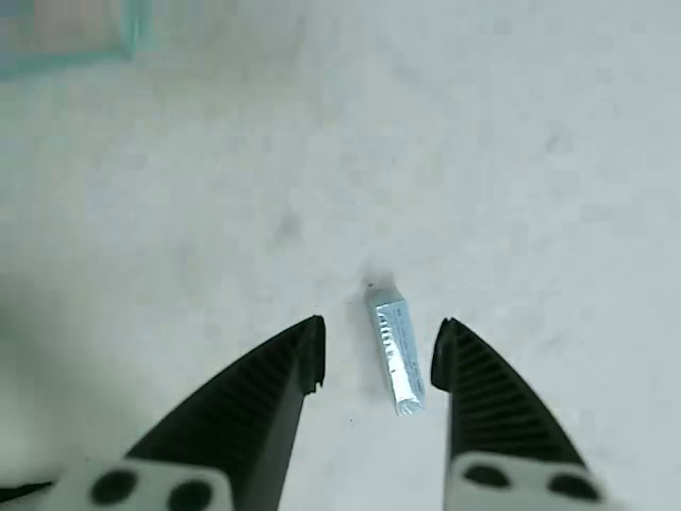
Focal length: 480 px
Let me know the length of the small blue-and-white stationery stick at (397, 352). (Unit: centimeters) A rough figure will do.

7 centimeters.

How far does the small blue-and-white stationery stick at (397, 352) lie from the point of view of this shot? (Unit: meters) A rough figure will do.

0.24 meters.

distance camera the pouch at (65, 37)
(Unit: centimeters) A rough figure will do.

21 centimeters.

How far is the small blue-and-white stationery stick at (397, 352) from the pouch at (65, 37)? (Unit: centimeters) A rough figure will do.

21 centimeters.

